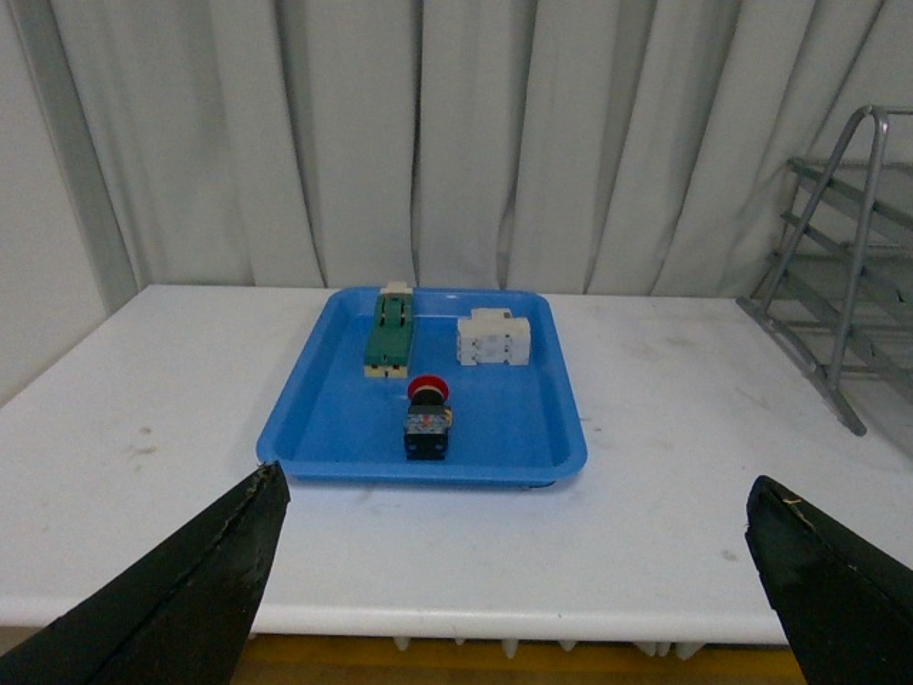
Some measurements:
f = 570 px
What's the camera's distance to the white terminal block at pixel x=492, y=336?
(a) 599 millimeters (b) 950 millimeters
(a)

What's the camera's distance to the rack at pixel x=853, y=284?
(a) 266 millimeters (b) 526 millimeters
(b)

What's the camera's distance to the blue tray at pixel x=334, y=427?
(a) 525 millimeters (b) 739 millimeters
(a)

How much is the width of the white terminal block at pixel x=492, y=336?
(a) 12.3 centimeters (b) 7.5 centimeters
(b)

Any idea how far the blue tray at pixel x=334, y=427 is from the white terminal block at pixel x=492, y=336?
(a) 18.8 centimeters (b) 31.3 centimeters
(a)

